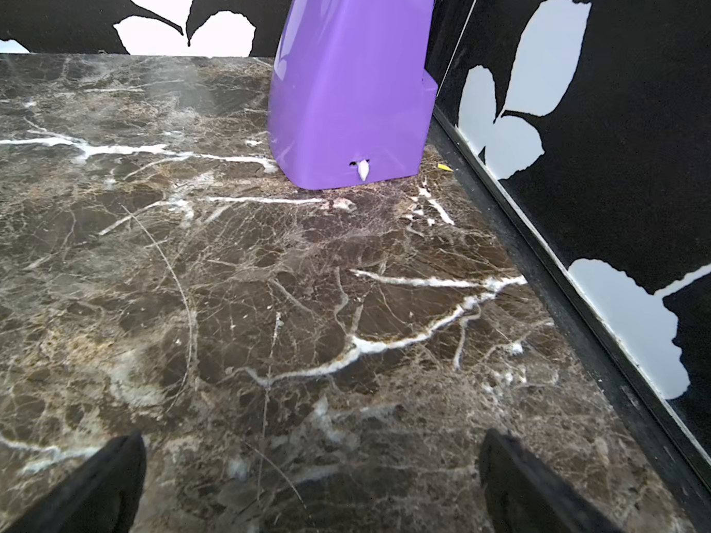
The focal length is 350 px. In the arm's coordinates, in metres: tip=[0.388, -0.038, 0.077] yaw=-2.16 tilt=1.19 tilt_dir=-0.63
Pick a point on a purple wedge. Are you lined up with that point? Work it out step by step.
Purple wedge: pixel (353, 92)
Spot straight below the gripper: (292, 493)
Error right in the picture ~ 0.022 m
Error up in the picture ~ 0.176 m
Picture right, in the arm's axes = (cos(yaw), sin(yaw)) = (cos(-2.16), sin(-2.16)) = (-0.556, -0.831)
Picture up, in the arm's axes = (-sin(yaw), cos(yaw)) = (0.831, -0.556)
Move = error right * picture right + error up * picture up = 0.022 * (-0.556, -0.831) + 0.176 * (0.831, -0.556) = (0.134, -0.116) m
New position = tip + move = (0.388, -0.038) + (0.134, -0.116) = (0.522, -0.154) m
Length of the move = sqrt(0.134**2 + (-0.116)**2) = 0.177 m
Lined up (within 0.02 m)? 0.177 >= 0.02, so no
